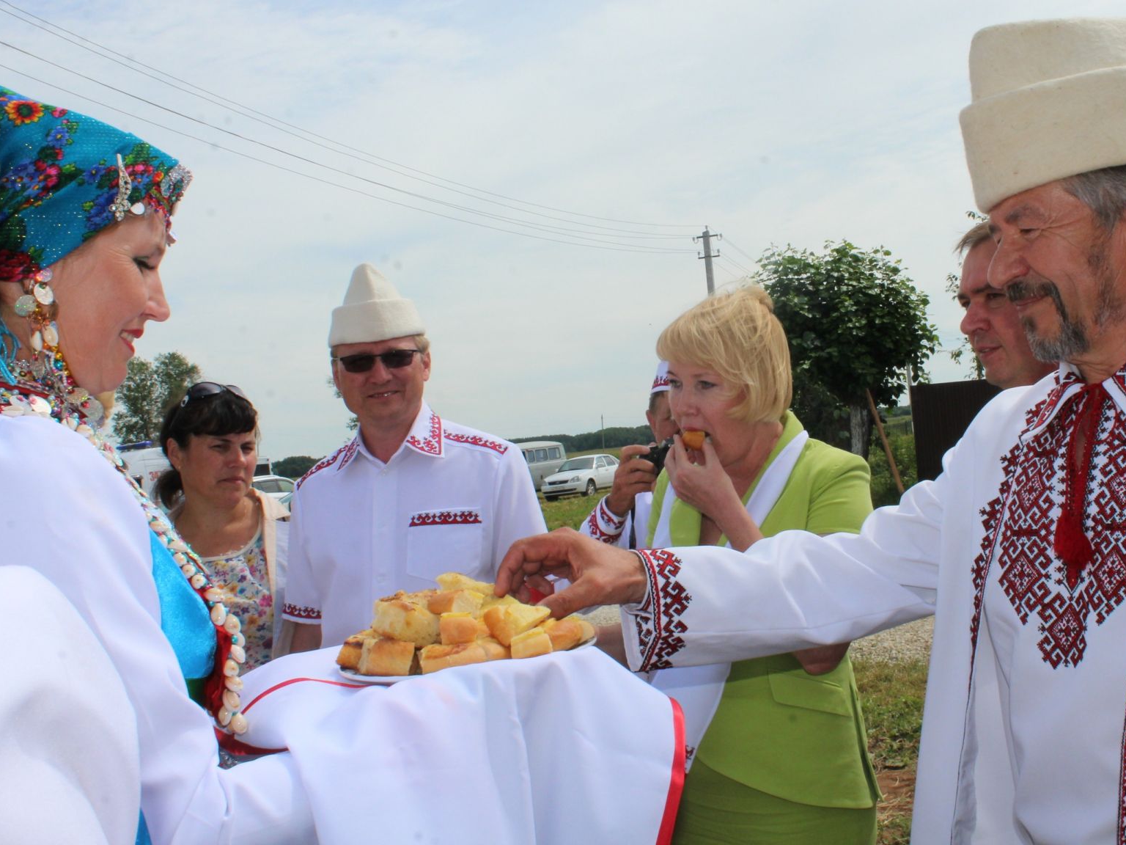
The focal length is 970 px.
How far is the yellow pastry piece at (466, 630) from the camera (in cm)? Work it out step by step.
Edges: (438, 629), (487, 626)
Actual size ≈ 10.2 cm
Size in the image = √((487 - 438)² + (629 - 626)²) = 49 px
Distance = focal length × actual size / size in the image = 970 × 10.2 / 49 = 201.9 cm
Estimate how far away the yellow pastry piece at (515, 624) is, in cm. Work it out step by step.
Edges: (498, 641), (549, 608)
Actual size ≈ 12.8 cm
Size in the image = √((549 - 498)² + (641 - 608)²) = 61 px
Distance = focal length × actual size / size in the image = 970 × 12.8 / 61 = 203.5 cm
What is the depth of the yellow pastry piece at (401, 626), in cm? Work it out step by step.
Edges: (373, 610), (439, 632)
Actual size ≈ 15.1 cm
Size in the image = √((439 - 373)² + (632 - 610)²) = 70 px
Distance = focal length × actual size / size in the image = 970 × 15.1 / 70 = 209.2 cm
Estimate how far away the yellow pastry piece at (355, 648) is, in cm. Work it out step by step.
Edges: (367, 630), (354, 672)
Actual size ≈ 9.3 cm
Size in the image = √((367 - 354)² + (672 - 630)²) = 44 px
Distance = focal length × actual size / size in the image = 970 × 9.3 / 44 = 205.0 cm
